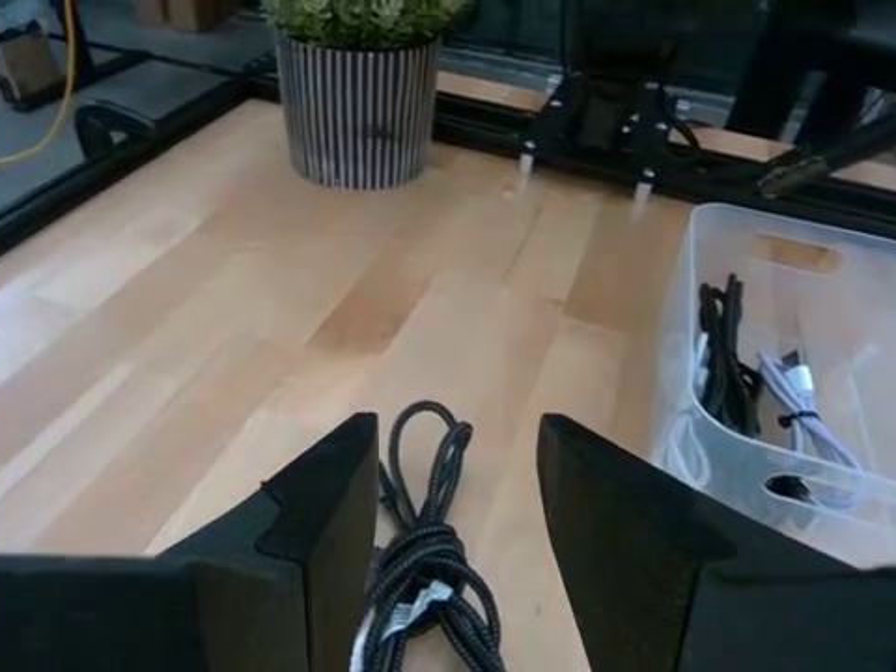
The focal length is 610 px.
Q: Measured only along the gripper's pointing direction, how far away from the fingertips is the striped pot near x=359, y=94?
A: Estimated 16.1 in.
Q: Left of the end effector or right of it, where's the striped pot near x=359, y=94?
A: The striped pot near x=359, y=94? left.
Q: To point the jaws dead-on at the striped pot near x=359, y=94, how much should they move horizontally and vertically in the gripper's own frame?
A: You'd move 1.7 in left and 3.0 in up.
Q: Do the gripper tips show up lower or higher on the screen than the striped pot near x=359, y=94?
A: In the image, the gripper tips appear lower than the striped pot near x=359, y=94.
